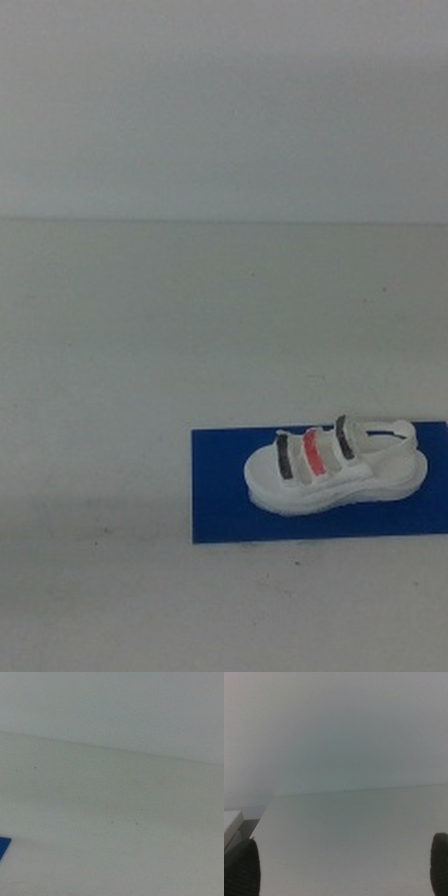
### Do you think pixel (x=64, y=774) or pixel (x=106, y=826) is closer to the camera?
Pixel (x=106, y=826)

### Is pixel (x=78, y=883) further back in the scene than pixel (x=33, y=762)? (yes/no)
No

### If you stretched a string from pixel (x=78, y=883) straight to pixel (x=33, y=762), how long would it be? (Unit: centimetres) Round it. Say it as you would aloud.
Twenty-five centimetres

### How far away from the viewer does pixel (x=97, y=696) sit? (Unit: centimetres) Round it. Say it as you would aloud.
Sixty-two centimetres

### I'd like the distance from the camera to pixel (x=76, y=848). (Unit: centimetres) Round it. Say it as you would aloud.
Forty-two centimetres

